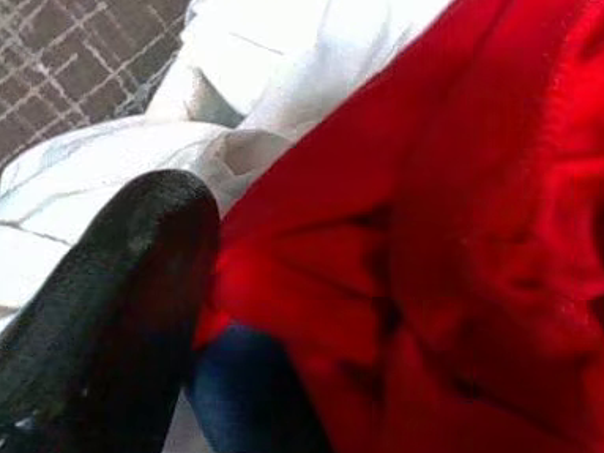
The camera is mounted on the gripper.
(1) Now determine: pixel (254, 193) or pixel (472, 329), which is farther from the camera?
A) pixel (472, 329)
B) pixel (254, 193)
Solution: B)
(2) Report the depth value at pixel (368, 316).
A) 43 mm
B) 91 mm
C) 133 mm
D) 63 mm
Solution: B)
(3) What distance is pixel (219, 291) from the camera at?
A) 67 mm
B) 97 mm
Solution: B)
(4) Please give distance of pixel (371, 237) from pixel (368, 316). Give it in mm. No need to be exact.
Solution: 11 mm
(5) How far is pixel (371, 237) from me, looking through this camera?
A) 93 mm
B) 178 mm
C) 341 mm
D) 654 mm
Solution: A)
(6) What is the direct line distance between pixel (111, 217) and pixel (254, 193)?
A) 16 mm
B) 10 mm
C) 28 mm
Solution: C)
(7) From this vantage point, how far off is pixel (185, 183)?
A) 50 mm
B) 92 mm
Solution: B)
